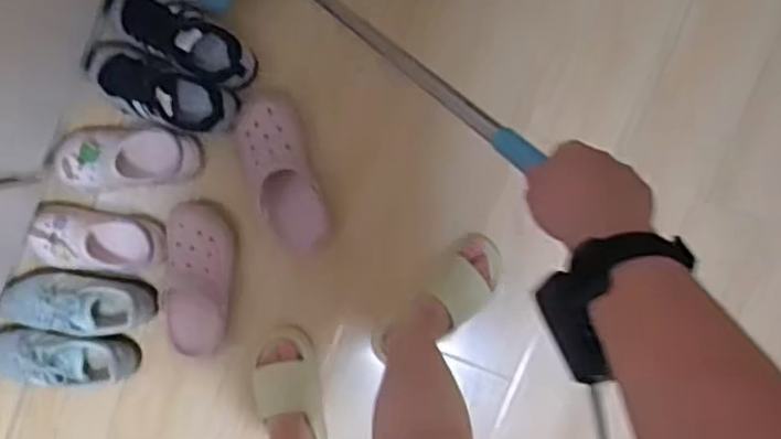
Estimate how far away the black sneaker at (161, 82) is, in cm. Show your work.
Edge pixels: (85, 56), (230, 124)
Physical size parallel to the image plane ≈ 23.8 cm
Size in pixels = √((230 - 85)² + (124 - 56)²) = 160 px
Focal length ≈ 730 px
Distance from the camera = focal length × physical size / size in pixels = 730 × 23.8 / 160 = 108.6 cm
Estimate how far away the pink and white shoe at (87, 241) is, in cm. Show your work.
Edge pixels: (28, 230), (165, 248)
Physical size parallel to the image plane ≈ 21.6 cm
Size in pixels = √((165 - 28)² + (248 - 230)²) = 138 px
Distance from the camera = focal length × physical size / size in pixels = 730 × 21.6 / 138 = 114.3 cm
